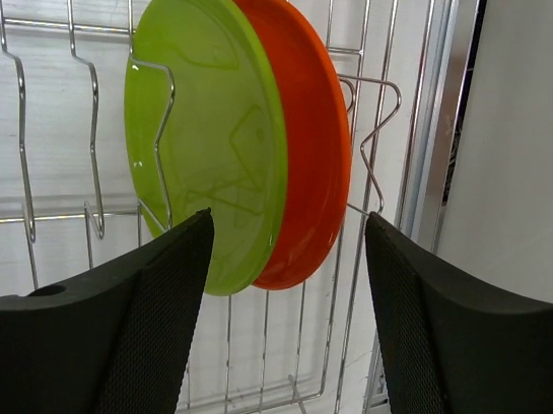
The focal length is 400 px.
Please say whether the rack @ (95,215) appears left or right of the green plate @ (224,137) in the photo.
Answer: left
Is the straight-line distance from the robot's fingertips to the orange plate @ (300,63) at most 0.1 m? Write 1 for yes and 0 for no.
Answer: 1
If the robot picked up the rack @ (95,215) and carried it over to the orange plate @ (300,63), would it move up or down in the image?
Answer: up
